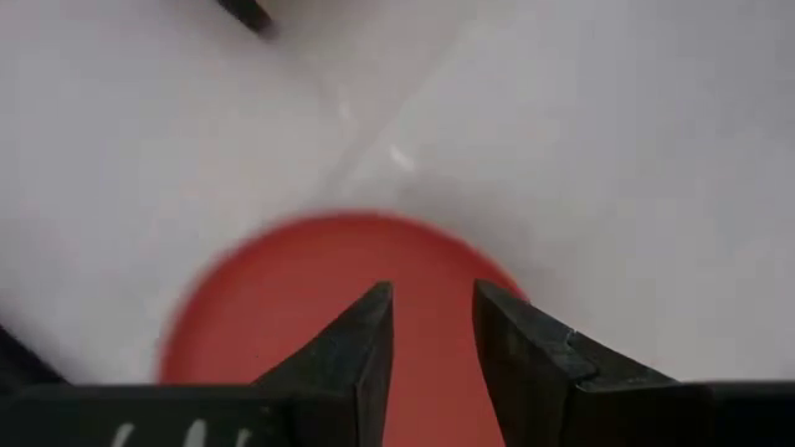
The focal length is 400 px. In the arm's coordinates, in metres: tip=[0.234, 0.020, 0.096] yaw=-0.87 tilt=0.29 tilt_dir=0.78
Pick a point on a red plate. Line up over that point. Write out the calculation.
Red plate: pixel (286, 309)
Spot straight below the gripper: (425, 249)
Error right in the image ~ -0.078 m
Error up in the image ~ -0.034 m
Image right, in the arm's axes = (cos(yaw), sin(yaw)) = (cos(-0.87), sin(-0.87)) = (0.645, -0.764)
Image up, in the arm's axes = (-sin(yaw), cos(yaw)) = (0.764, 0.645)
Move = error right * image right + error up * image up = -0.078 * (0.645, -0.764) + (-0.034) * (0.764, 0.645) = (-0.076, 0.038) m
Target = tip + move = (0.234, 0.020) + (-0.076, 0.038) = (0.158, 0.058) m
Length of the move = sqrt((-0.076)**2 + 0.038**2) = 0.085 m
Lined up before the move (within 0.02 m)? 0.085 >= 0.02, so no
